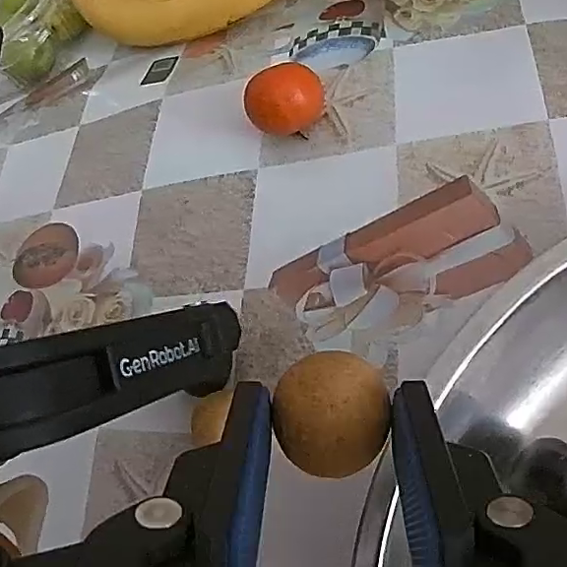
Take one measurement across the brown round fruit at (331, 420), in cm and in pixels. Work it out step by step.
Physical size: about 2.7 cm
Edge pixels: (331, 350), (331, 479)
Apparent size = 479 - 350 = 129 px
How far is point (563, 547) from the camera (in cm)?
6.5
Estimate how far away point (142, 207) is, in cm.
29.9
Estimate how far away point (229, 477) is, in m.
0.09
